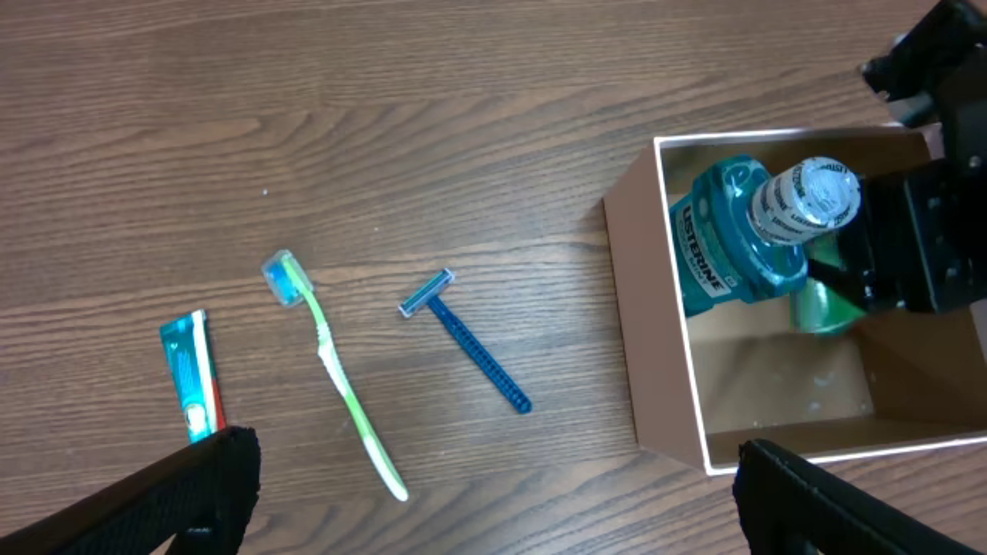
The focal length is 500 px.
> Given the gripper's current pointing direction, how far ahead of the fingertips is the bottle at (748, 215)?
~16.1 centimetres
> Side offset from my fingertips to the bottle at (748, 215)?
12.3 centimetres to the right
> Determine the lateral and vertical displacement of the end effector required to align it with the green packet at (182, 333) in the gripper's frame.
21.1 centimetres to the left, then 10.9 centimetres down
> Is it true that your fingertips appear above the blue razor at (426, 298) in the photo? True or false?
False
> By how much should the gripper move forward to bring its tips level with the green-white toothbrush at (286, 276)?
~24.0 centimetres
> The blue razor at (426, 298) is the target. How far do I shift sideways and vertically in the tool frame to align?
4.7 centimetres to the left, then 9.3 centimetres down
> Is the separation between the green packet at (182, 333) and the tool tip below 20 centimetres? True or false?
False
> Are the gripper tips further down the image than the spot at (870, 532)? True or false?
False
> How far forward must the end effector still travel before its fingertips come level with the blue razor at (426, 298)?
~23.4 centimetres
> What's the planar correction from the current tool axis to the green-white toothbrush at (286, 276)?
14.5 centimetres to the left, then 7.9 centimetres down
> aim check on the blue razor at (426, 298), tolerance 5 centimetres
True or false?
False
